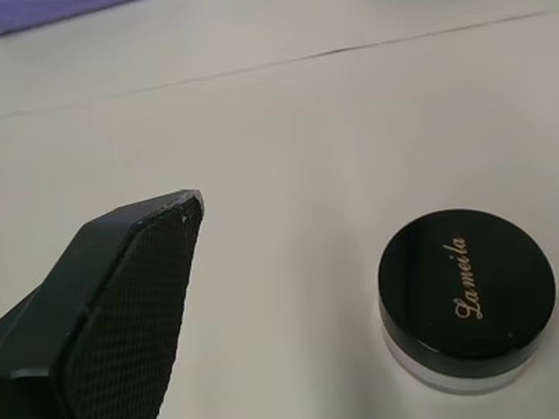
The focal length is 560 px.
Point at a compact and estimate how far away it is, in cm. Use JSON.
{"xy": [467, 285], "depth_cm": 16.2}
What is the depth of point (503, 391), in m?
0.161
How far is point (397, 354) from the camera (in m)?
0.168
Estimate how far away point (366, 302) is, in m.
0.185
